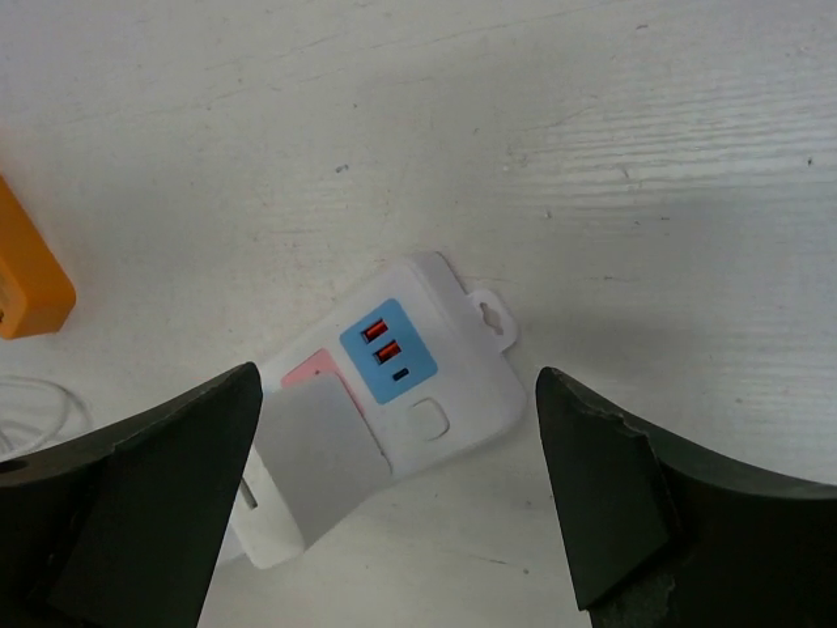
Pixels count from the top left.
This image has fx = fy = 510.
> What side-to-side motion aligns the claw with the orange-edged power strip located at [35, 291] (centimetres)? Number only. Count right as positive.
-23.8
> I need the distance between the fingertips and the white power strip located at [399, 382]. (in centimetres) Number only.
5.7
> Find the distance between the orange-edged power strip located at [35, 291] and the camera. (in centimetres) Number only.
32.2
